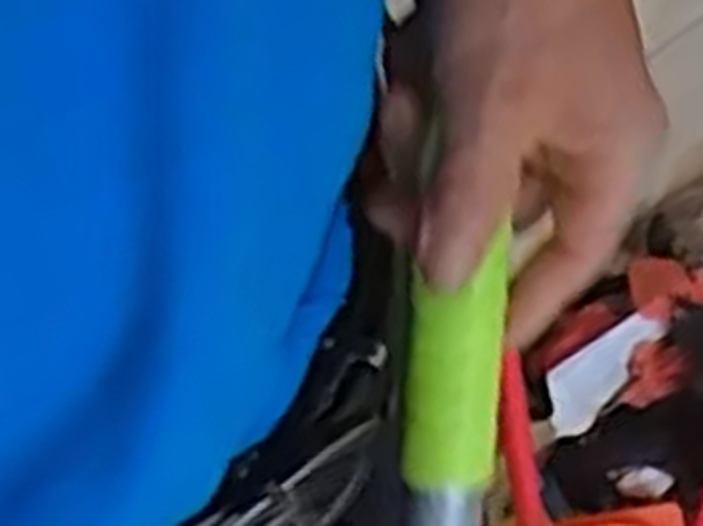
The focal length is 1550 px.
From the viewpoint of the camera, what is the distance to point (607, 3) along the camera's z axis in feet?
1.320

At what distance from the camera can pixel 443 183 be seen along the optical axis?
414 mm

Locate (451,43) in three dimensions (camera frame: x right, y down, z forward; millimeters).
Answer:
(25, -56, 394)

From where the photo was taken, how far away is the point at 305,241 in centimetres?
38.3

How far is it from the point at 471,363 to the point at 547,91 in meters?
0.091

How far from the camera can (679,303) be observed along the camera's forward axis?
4.293 ft

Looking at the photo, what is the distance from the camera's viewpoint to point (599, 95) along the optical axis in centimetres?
40.2

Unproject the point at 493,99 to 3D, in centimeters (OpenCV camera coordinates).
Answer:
(3.6, -4.2, 39.3)

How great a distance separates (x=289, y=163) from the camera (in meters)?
0.377

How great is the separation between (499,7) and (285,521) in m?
0.154

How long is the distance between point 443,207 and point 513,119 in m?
0.033

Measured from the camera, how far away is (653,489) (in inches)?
49.40

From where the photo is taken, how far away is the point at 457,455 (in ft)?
1.488

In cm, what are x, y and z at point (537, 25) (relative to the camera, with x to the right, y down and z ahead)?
(4.7, -6.1, 39.2)

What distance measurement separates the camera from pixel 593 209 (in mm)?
431
